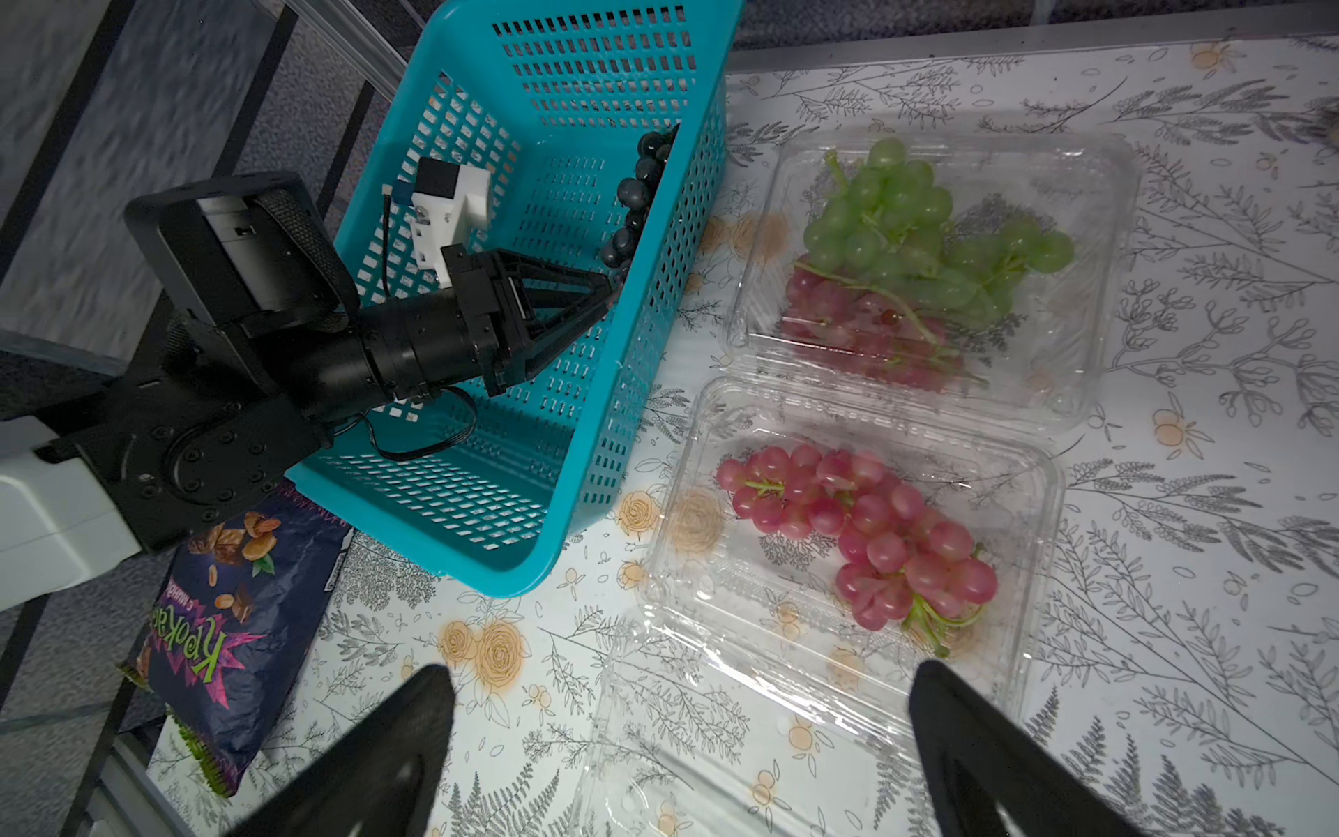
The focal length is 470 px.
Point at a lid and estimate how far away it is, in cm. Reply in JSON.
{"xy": [997, 358], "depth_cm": 26.7}
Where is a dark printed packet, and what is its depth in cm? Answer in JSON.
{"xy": [239, 608], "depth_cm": 38.3}
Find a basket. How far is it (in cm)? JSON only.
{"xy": [532, 94], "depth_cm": 39.8}
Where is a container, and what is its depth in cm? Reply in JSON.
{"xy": [746, 655], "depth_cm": 28.1}
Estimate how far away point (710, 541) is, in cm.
30.3
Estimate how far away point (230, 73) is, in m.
0.453
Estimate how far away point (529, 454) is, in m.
0.366
